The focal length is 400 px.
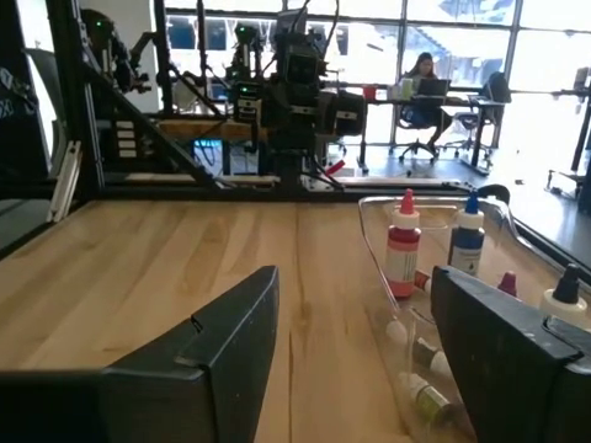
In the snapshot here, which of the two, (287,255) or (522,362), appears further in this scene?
(287,255)

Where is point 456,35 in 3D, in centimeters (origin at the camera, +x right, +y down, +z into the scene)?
(167.6, -194.7, 404.8)

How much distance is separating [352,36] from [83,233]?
13.381 ft

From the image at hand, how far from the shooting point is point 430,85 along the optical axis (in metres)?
3.975

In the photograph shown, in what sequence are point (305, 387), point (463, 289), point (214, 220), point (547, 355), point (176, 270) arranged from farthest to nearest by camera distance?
point (214, 220) → point (176, 270) → point (305, 387) → point (463, 289) → point (547, 355)

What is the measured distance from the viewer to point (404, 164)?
424.6 cm

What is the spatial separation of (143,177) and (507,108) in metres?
4.405

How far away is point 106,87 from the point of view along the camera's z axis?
0.734 metres

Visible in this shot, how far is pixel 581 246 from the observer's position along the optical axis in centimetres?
260.5

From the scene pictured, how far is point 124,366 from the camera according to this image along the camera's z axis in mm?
62

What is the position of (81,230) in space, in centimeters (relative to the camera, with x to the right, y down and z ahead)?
(-32.1, 1.4, 63.0)

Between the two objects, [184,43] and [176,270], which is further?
[184,43]

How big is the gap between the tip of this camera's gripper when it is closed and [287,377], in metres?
0.253

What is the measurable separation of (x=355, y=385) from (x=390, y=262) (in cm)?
14.9

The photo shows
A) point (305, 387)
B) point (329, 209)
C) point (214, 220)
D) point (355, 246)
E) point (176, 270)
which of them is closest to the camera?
point (305, 387)

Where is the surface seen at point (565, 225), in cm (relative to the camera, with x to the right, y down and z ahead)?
(212.5, 3.4, 298.3)

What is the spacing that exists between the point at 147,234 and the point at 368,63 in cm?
405.9

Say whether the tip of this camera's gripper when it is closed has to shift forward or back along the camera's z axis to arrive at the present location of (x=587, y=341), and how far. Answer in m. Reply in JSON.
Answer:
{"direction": "back", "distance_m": 0.047}

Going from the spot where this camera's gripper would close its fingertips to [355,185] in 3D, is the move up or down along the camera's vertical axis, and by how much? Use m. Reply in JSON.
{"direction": "up", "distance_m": 0.094}

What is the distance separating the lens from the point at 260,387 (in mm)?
89

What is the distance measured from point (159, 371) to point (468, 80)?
4.776 meters

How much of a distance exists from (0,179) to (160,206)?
12.52 inches

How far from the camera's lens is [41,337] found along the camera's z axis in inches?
15.25

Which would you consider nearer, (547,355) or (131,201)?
(547,355)

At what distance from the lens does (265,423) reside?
28.9cm

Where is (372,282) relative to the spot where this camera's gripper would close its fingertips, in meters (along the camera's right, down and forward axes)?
(0.074, 0.055, 0.371)

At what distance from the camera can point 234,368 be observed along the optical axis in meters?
0.072
